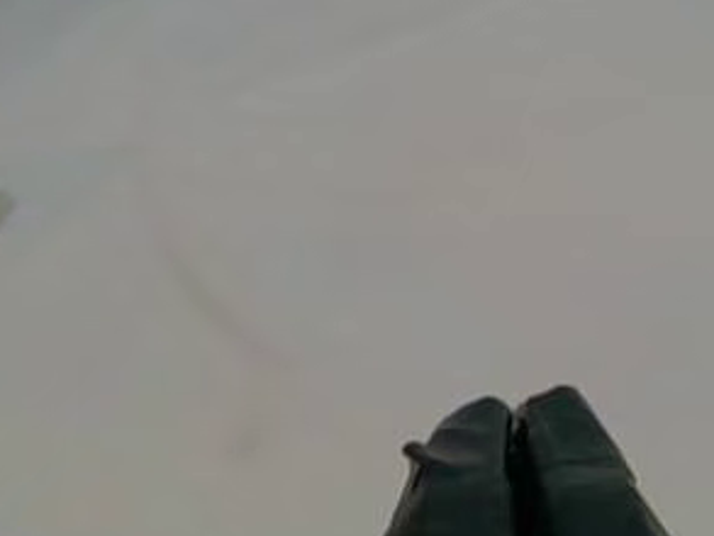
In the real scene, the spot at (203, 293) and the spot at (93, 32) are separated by 0.381 m, point to point.
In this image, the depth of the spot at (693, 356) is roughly 0.449 m.
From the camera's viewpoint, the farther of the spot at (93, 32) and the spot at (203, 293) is the spot at (93, 32).
